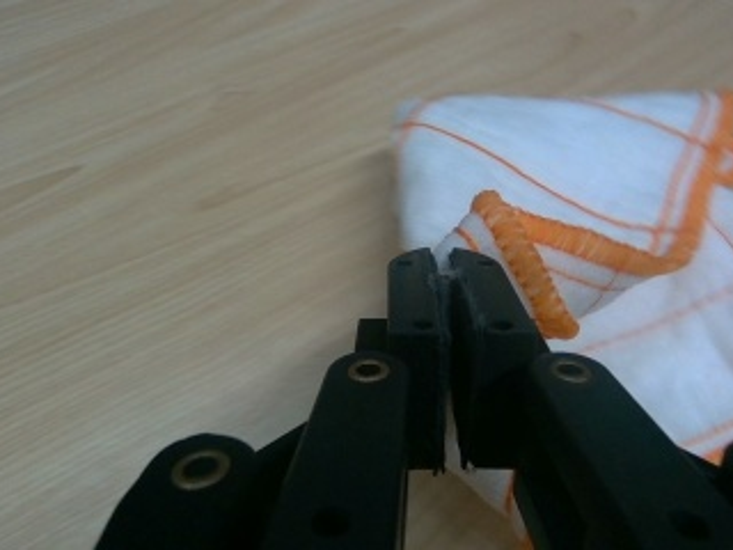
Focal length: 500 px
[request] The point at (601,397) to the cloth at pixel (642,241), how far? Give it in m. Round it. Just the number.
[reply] 0.13
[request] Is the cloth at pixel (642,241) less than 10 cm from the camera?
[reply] no
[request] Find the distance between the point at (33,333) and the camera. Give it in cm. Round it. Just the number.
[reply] 18
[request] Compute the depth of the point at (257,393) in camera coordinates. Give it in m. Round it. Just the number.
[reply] 0.16
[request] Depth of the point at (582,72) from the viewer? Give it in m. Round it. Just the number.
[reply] 0.24
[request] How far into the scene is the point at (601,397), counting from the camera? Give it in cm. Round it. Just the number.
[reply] 6
